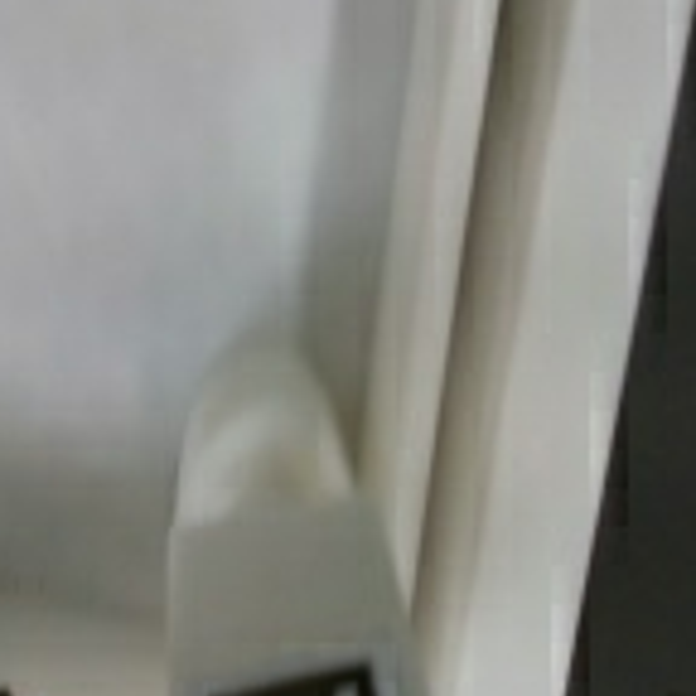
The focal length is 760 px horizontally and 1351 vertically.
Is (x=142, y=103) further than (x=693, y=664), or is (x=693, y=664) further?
(x=693, y=664)

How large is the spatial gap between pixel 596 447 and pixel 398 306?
0.122ft

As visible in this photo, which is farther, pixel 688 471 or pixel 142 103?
pixel 688 471

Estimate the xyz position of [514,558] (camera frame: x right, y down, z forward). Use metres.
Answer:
(0.029, 0.021, 0.136)

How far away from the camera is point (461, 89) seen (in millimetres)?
138

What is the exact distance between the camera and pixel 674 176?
0.166 metres

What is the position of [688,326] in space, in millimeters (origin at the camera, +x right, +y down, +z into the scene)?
(73, -3, 171)

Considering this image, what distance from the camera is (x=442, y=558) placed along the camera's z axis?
0.446ft

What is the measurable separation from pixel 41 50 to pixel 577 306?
0.098 meters

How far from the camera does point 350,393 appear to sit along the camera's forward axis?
0.498 feet

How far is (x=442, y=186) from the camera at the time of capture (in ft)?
0.455

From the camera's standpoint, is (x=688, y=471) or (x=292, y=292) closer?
(x=292, y=292)

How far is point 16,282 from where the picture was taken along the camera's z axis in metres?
0.140

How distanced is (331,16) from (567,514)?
2.62 inches

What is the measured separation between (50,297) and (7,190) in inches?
0.53

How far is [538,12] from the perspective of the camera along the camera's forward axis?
5.14 inches

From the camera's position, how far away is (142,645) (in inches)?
5.67

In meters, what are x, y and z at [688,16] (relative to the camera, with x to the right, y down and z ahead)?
(0.055, -0.030, 0.130)

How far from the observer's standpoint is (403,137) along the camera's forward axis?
147 mm

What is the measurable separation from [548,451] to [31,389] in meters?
0.096

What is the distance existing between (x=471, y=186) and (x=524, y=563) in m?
0.039
